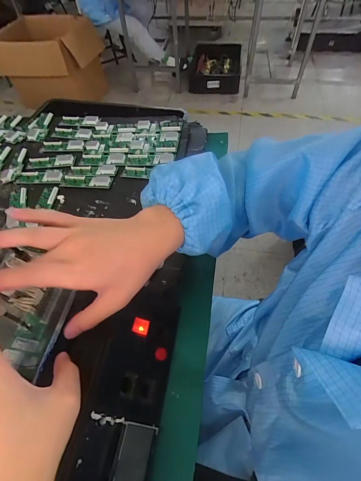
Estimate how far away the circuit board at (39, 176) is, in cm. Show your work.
Edge pixels: (17, 177), (63, 177)
True size: about 9.2 cm
Apparent size = 63 - 17 = 46 px
Focal length: about 270 px
Distance = focal length * true size / apparent size = 270 * 9.2 / 46 = 54.0 cm
